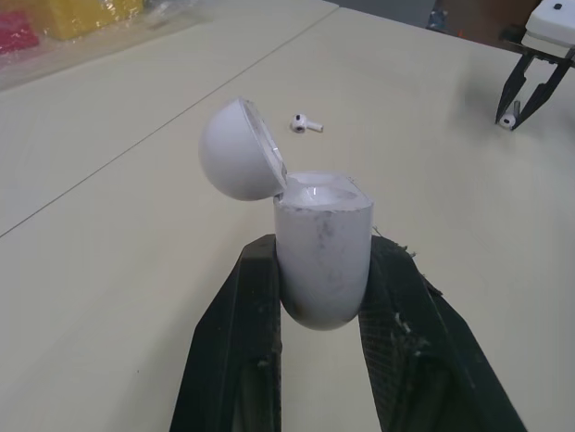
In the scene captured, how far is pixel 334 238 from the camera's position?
68 mm

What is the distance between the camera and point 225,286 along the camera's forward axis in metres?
0.071

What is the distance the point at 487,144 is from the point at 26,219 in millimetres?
414

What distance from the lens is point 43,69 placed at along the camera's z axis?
0.378 m

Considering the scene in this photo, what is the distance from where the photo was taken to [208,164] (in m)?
0.074

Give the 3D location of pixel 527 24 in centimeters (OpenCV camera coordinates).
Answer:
(21.5, -17.2, 32.4)

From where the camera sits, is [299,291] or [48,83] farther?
[48,83]

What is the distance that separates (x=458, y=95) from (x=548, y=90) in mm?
97

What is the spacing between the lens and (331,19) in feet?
1.989

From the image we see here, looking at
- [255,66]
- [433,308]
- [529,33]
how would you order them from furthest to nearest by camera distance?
[255,66] → [529,33] → [433,308]

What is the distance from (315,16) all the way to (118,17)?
31.5 cm

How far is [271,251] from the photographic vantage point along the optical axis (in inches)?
3.10

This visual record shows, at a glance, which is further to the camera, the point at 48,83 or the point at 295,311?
the point at 48,83

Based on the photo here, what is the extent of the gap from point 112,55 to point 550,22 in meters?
0.451

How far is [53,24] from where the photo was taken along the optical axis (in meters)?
0.406

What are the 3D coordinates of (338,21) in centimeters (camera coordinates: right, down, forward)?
(8.4, -32.1, 59.8)

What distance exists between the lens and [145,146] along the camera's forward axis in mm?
310

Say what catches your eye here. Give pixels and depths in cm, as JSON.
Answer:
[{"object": "rounded white earbud case", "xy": [322, 242], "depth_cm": 6.8}]
